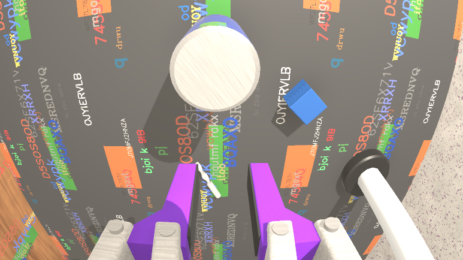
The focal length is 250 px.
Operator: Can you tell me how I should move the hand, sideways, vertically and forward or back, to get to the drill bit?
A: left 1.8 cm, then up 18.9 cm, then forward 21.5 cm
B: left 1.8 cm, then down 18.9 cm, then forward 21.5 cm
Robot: B: left 1.8 cm, then down 18.9 cm, then forward 21.5 cm
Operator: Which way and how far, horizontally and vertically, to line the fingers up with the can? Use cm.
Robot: Left 0.5 cm, then up 1.8 cm.
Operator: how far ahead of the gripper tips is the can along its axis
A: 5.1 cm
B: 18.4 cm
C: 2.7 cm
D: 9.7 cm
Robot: D: 9.7 cm
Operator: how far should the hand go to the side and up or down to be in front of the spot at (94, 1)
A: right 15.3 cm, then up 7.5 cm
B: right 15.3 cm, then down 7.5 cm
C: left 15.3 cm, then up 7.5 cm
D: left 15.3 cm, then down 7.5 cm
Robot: C: left 15.3 cm, then up 7.5 cm
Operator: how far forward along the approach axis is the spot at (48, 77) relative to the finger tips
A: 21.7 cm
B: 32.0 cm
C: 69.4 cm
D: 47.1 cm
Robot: A: 21.7 cm
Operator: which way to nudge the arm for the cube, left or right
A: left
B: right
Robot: B: right
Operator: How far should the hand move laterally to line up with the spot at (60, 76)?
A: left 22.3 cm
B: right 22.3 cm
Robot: A: left 22.3 cm
